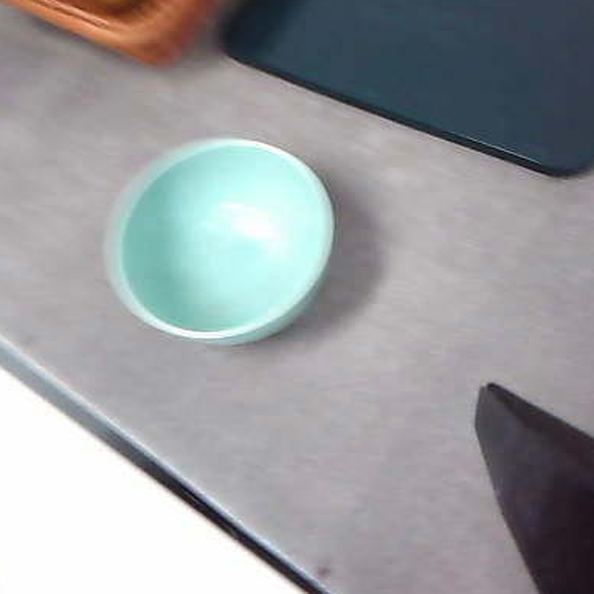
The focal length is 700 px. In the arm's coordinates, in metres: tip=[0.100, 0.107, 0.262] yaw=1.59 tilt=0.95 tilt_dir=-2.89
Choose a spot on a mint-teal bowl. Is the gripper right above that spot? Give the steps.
Mint-teal bowl: at (222, 233)
Going straight down, the gripper lands at: (375, 567)
Offset right in the image ≈ -0.069 m
Offset up in the image ≈ 0.184 m
Image right, in the arm's axes = (cos(yaw), sin(yaw)) = (cos(1.59), sin(1.59)) = (-0.019, 1.000)
Image up, in the arm's axes = (-sin(yaw), cos(yaw)) = (-1.000, -0.019)
Move = offset right × image right + offset up × image up = -0.069 × (-0.019, 1.000) + 0.184 × (-1.000, -0.019) = (-0.183, -0.072) m
Target = tip + move = (0.100, 0.107) + (-0.183, -0.072) = (-0.083, 0.035) m
Distance to move = √((-0.183)² + (-0.072)²) = 0.197 m
Lined up (within 0.02 m)? 0.197 ≥ 0.02, so no
